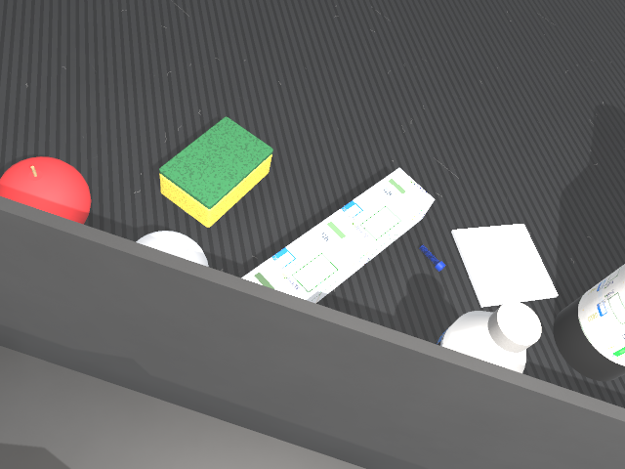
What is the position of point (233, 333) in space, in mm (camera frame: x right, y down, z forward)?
(-40, 50, 278)

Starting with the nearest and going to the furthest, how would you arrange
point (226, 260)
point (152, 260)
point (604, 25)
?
point (152, 260) → point (226, 260) → point (604, 25)

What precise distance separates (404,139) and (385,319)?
22.6cm

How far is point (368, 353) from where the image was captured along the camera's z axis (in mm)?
254

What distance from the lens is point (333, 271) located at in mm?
469

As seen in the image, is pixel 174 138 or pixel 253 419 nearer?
pixel 253 419

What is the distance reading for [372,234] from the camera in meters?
0.50

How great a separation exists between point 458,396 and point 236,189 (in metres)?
0.30

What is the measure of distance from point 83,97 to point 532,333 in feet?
1.56

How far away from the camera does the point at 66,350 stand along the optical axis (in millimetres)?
379

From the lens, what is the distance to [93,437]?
15.54 inches

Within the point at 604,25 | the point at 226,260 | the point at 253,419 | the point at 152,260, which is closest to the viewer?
the point at 152,260

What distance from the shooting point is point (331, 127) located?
1.995 ft

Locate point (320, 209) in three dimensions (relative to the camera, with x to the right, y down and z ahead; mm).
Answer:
(8, -25, 545)

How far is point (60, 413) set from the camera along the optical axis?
15.69 inches

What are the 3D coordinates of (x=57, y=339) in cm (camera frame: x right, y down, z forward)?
(-16.9, 7.0, 36.5)

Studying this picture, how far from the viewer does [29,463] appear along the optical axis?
1.241 feet

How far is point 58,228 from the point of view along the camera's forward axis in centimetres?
23.8

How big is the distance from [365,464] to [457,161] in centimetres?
34.9

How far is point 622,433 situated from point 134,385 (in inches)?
12.34

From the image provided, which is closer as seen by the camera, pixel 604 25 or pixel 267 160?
pixel 267 160

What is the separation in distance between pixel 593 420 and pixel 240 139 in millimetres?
381
